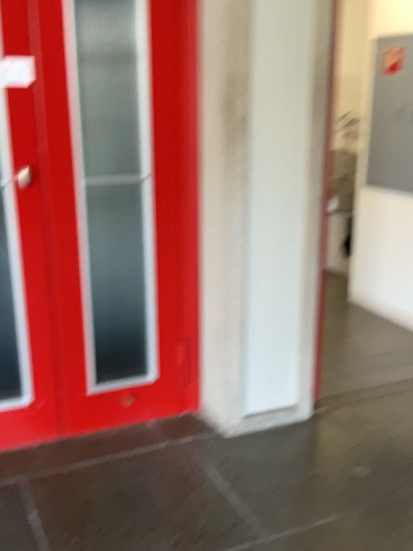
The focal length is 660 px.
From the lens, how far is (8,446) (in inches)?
105

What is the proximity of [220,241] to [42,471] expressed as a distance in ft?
3.69

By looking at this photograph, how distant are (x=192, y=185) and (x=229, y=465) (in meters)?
1.13

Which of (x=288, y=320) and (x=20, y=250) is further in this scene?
(x=288, y=320)

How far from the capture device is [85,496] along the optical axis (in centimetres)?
234

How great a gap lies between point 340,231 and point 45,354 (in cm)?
273

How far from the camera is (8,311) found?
2.54 metres

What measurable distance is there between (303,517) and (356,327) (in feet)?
6.52

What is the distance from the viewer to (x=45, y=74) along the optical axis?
238 cm

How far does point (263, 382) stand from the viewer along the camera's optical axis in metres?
2.84

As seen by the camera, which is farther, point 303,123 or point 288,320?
point 288,320

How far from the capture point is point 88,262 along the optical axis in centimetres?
261

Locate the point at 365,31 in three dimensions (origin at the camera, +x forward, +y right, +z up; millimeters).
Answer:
(4691, 1113, 1709)

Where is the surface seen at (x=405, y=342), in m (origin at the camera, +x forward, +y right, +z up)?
(3.82, 1.15, -0.39)

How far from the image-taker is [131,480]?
244cm

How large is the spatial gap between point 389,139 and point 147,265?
2.06 meters

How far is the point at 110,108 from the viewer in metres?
2.58

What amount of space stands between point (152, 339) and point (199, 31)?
124cm

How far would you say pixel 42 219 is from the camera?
250cm

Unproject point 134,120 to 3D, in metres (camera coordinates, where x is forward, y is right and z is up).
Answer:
(2.58, -0.28, 0.60)
